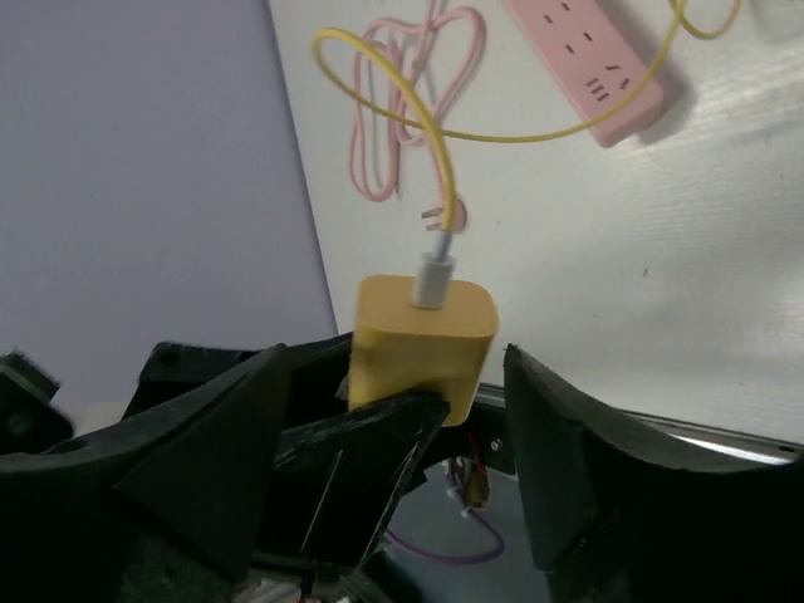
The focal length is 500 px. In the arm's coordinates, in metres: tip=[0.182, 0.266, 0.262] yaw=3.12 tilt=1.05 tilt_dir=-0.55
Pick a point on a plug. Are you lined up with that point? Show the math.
Plug: at (421, 333)
Going straight down, the gripper lands at: (394, 360)
Error right in the picture ~ 0.009 m
Error up in the picture ~ 0.011 m
Picture right, in the arm's axes = (cos(yaw), sin(yaw)) = (cos(3.12), sin(3.12)) = (-1.000, 0.022)
Picture up, in the arm's axes = (-sin(yaw), cos(yaw)) = (-0.022, -1.000)
Move = error right * picture right + error up * picture up = 0.009 * (-1.000, 0.022) + 0.011 * (-0.022, -1.000) = (-0.009, -0.011) m
Goal = tip + move = (0.182, 0.266) + (-0.009, -0.011) = (0.173, 0.255) m
Length of the move = sqrt((-0.009)**2 + (-0.011)**2) = 0.014 m
Lined up (within 0.02 m)? 0.014 < 0.02, so yes
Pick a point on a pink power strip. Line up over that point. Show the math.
Pink power strip: at (591, 63)
Going straight down, the gripper lands at: (394, 360)
Error right in the picture ~ -0.119 m (as if seen from straight overhead; perspective puts the point's pixel right of the landing spot)
Error up in the picture ~ 0.086 m
Picture right, in the arm's axes = (cos(yaw), sin(yaw)) = (cos(3.12), sin(3.12)) = (-1.000, 0.022)
Picture up, in the arm's axes = (-sin(yaw), cos(yaw)) = (-0.022, -1.000)
Move = error right * picture right + error up * picture up = -0.119 * (-1.000, 0.022) + 0.086 * (-0.022, -1.000) = (0.117, -0.089) m
Goal = tip + move = (0.182, 0.266) + (0.117, -0.089) = (0.299, 0.177) m
Length of the move = sqrt(0.117**2 + (-0.089)**2) = 0.147 m
Lined up to begin with (within 0.02 m)? 0.147 >= 0.02, so no
